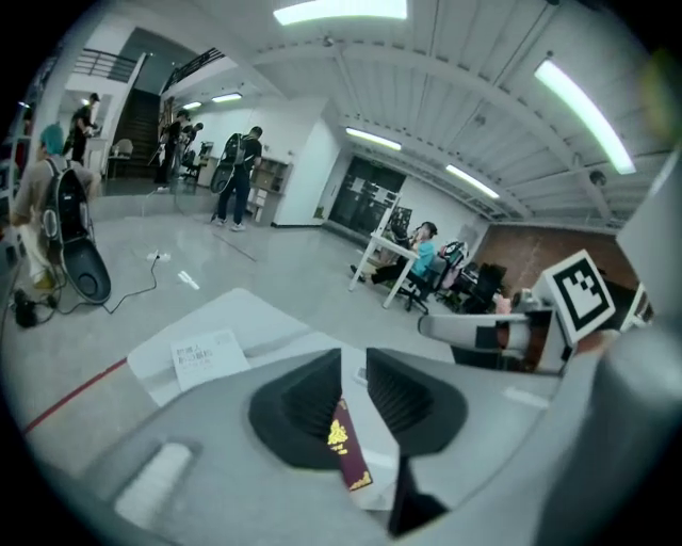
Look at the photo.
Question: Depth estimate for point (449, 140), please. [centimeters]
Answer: approx. 217.7 cm

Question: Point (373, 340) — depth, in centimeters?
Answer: approx. 138.4 cm

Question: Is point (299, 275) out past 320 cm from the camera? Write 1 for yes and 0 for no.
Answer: 0

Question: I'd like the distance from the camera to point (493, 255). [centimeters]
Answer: approx. 343.5 cm

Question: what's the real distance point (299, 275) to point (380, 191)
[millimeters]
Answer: approx. 4048 mm

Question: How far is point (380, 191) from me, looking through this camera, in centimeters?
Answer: approx. 465.0 cm

